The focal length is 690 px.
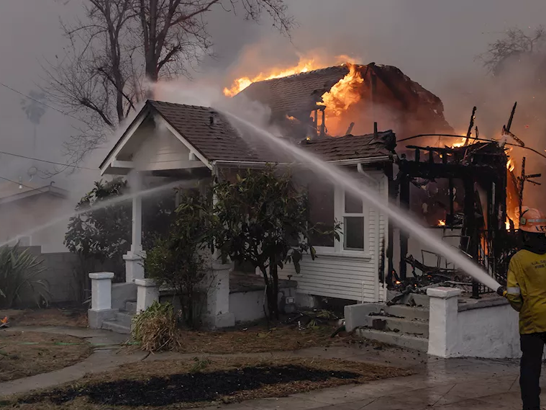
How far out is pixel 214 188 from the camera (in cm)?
1194

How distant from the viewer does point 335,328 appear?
1174 cm

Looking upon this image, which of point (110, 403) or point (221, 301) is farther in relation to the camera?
point (221, 301)

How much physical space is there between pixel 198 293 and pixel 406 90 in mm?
10307

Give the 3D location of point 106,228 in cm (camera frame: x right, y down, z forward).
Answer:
(-399, 55, 1681)

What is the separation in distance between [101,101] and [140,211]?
11.5m

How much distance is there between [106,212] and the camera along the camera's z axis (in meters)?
16.7

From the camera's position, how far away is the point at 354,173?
1265cm

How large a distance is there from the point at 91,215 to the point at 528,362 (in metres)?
12.9

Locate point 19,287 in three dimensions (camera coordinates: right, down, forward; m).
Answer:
(-5.72, 1.85, 15.84)

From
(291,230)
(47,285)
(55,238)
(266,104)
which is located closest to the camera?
(291,230)

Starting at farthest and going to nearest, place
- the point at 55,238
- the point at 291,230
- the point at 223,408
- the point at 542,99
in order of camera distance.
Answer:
the point at 55,238, the point at 542,99, the point at 291,230, the point at 223,408

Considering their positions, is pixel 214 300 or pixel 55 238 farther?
pixel 55 238

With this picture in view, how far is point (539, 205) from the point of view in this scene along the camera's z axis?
56.8 feet

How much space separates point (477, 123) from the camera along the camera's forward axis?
22781 millimetres

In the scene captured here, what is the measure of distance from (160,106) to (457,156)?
5973 mm

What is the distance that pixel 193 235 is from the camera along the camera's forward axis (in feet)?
38.6

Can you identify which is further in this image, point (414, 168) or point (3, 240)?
point (3, 240)

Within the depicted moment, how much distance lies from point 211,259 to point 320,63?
12165 mm

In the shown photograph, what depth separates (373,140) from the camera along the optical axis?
40.5 ft

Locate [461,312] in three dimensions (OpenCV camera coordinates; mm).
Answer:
(2743, 1559, 9978)

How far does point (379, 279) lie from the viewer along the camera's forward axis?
1233 cm

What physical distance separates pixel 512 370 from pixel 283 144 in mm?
6611
